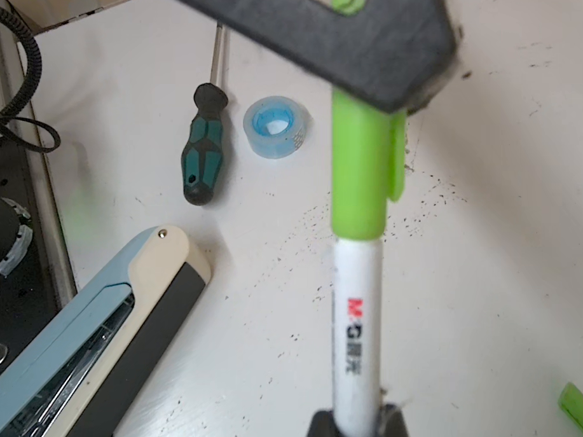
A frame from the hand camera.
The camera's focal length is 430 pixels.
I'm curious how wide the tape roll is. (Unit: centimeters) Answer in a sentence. Width-wise, the tape roll comes in at 5.3 centimeters.
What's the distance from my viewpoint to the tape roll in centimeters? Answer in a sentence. The tape roll has a depth from the camera of 38.0 centimeters.
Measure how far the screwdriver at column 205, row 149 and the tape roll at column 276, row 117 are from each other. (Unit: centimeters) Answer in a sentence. Taking depth into account, the screwdriver at column 205, row 149 and the tape roll at column 276, row 117 are 7.3 centimeters apart.
